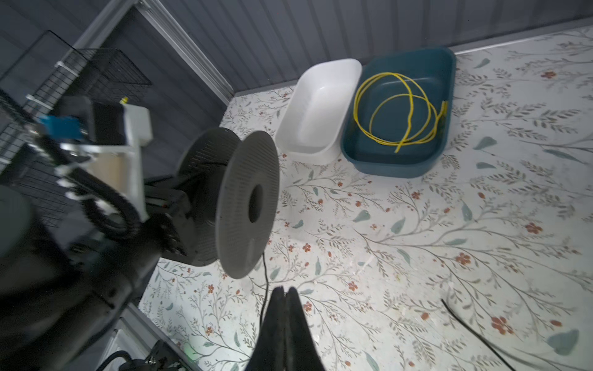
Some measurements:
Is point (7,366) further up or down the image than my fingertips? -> Down.
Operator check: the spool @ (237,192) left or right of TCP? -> Left.
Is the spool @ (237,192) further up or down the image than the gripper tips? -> Up.
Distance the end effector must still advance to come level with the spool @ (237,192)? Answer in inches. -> 6.0 in.
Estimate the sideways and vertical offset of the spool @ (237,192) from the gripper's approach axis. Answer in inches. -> Left: 2.1 in and down: 1.3 in.
